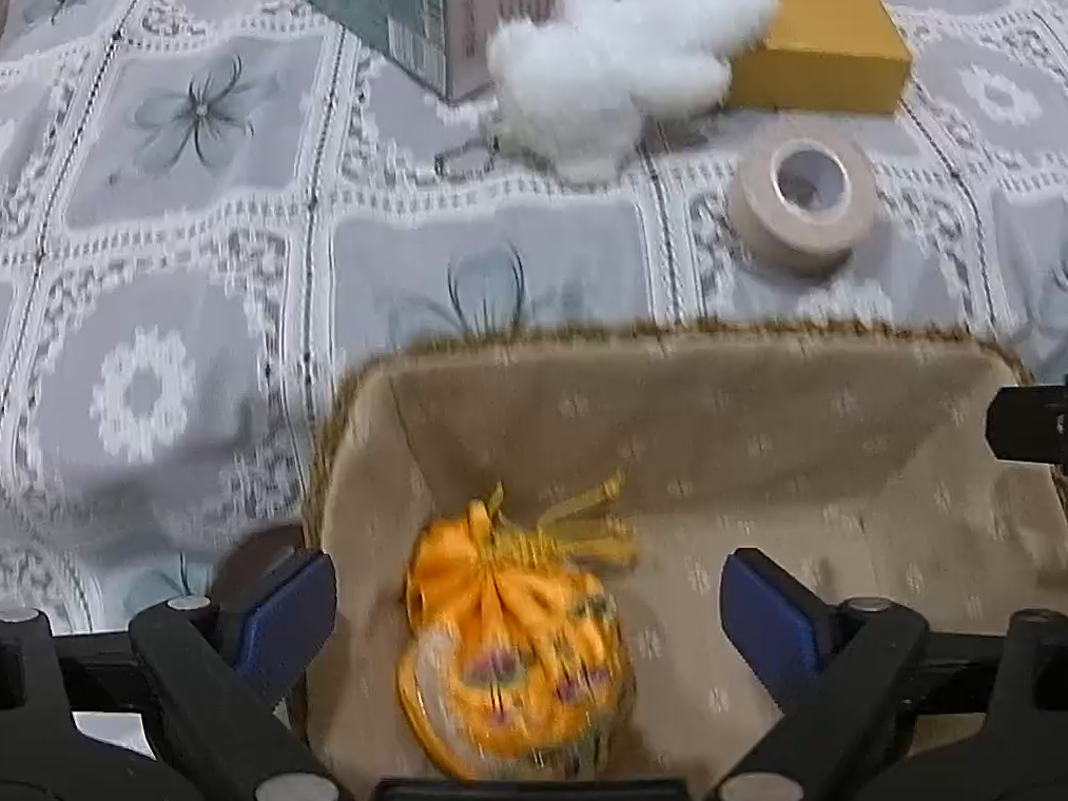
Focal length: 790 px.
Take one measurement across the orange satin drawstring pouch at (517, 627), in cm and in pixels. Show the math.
True size ≈ 6.1 cm
Edges: (409, 627), (619, 627)
Size in the image = 619 - 409 = 210 px
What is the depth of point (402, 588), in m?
0.222
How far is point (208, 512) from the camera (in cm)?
24.3
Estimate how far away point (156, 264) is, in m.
0.255
